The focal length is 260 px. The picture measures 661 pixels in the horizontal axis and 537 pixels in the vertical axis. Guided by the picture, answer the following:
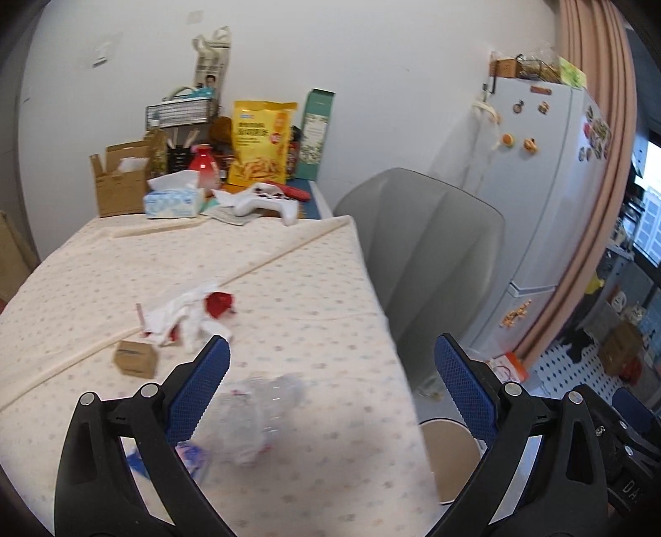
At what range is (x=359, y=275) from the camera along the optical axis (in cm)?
45.5

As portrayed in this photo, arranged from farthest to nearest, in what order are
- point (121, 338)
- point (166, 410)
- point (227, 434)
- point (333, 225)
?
1. point (333, 225)
2. point (121, 338)
3. point (227, 434)
4. point (166, 410)

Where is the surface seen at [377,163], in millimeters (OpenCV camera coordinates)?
(204, -452, 1029)

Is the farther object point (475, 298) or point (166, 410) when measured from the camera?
point (475, 298)

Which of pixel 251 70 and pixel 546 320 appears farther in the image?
pixel 546 320

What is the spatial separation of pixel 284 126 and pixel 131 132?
0.687m

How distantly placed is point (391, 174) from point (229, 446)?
722mm

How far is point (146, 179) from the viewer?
493mm

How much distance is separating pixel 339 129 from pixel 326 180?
0.222 metres

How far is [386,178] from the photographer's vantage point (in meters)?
0.690

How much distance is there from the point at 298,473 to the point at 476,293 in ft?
1.469

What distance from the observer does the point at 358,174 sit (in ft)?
3.422

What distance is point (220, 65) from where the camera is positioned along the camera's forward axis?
0.634m

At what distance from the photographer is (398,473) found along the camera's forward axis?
0.179m

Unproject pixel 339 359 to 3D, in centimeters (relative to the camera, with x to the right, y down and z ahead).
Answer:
(1.1, 10.9, 29.3)

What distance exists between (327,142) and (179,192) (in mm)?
650

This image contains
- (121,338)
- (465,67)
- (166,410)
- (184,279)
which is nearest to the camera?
(166,410)

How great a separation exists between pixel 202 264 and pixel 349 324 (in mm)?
256

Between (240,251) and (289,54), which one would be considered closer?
(240,251)

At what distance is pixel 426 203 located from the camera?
0.628 m

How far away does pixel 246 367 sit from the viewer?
10.23 inches

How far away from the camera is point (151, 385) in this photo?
64 mm

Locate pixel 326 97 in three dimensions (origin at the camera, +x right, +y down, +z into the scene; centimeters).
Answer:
(-1.3, -61.8, 78.0)
